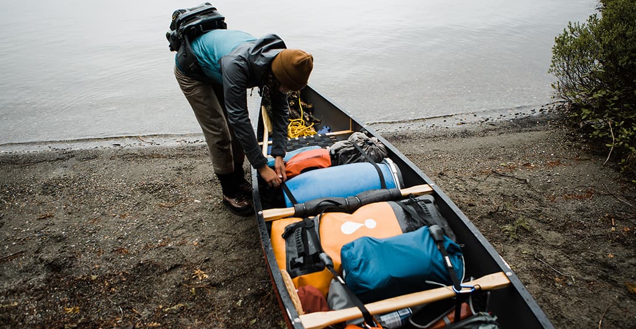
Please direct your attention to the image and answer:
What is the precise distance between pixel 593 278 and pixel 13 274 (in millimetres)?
4975

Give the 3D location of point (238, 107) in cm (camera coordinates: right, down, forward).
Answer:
(-58, -42, 291)

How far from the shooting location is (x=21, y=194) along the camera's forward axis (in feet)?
16.1

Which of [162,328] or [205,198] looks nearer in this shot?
[162,328]

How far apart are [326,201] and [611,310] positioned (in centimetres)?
226

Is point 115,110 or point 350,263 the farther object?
point 115,110

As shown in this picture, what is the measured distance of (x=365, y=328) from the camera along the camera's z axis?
2195 mm

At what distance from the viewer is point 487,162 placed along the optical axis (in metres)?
5.24

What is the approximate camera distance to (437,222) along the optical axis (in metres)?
2.84

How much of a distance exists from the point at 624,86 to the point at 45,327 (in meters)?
6.70

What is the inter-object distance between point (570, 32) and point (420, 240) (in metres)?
5.37

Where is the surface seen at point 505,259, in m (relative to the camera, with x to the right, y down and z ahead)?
(1.65, 0.84, 3.53)

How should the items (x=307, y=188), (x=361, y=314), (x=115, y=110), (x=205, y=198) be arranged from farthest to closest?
(x=115, y=110) → (x=205, y=198) → (x=307, y=188) → (x=361, y=314)

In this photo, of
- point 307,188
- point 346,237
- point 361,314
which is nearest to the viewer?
point 361,314

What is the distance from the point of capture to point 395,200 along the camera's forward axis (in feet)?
10.4

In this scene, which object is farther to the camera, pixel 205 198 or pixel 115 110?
pixel 115 110

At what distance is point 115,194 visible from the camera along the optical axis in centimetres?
488

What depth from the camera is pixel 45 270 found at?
3657mm

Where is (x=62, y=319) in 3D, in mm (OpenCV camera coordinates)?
(-1986, 1201, 3143)

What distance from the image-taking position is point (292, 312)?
224 cm

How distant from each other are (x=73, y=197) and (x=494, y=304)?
4.70 metres

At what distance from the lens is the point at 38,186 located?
16.8 feet

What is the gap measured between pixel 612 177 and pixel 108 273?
17.7 feet
